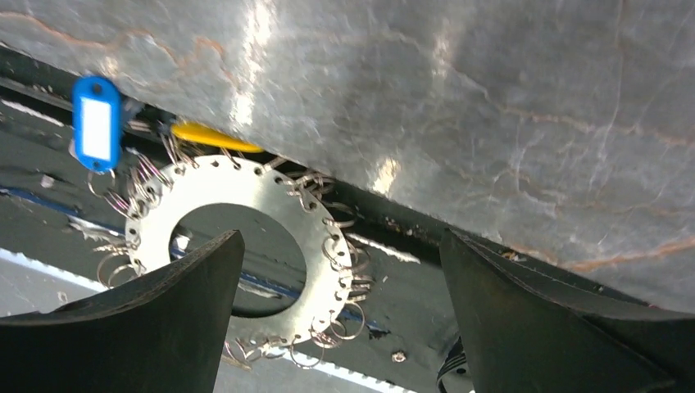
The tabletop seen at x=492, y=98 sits 15.3 centimeters from the camera.
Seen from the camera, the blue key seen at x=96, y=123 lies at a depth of 17.6 centimeters.
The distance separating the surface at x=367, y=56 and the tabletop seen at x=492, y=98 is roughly 5.7 centimeters.
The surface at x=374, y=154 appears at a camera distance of 17.4 centimeters.
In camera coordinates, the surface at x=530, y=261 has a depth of 19.9 centimeters.
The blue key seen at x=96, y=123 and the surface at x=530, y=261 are 24.2 centimeters apart.
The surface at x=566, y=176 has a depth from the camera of 16.7 centimeters.
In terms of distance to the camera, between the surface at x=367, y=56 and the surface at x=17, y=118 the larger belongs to the surface at x=17, y=118.
